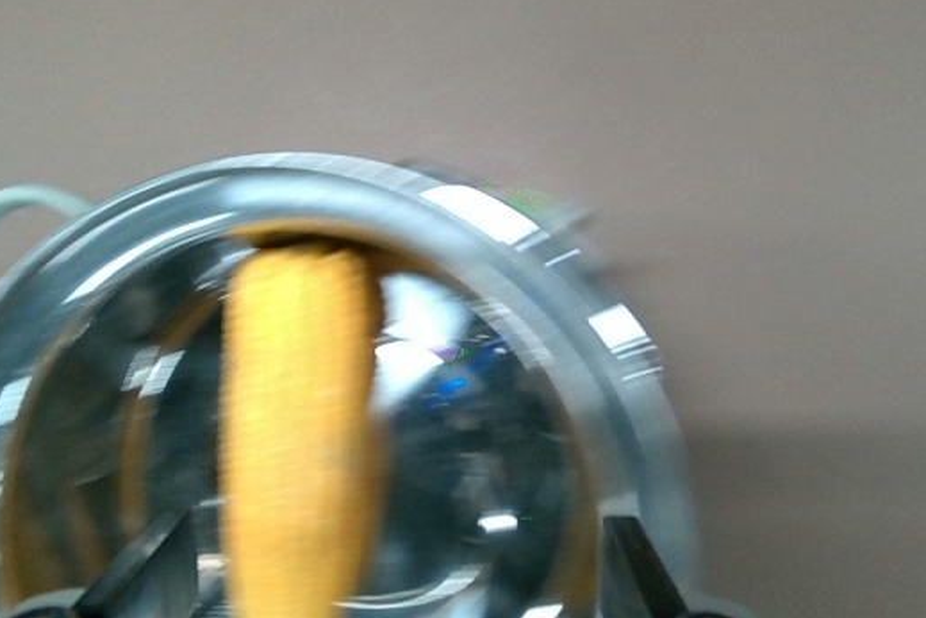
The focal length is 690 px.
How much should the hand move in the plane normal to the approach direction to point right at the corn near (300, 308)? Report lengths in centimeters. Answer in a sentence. You'd move 3.5 cm left and 4.5 cm up.
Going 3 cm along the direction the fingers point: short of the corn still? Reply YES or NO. YES
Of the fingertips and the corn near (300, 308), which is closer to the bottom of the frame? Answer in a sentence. The fingertips are nearer the bottom of the frame than the corn near (300, 308).
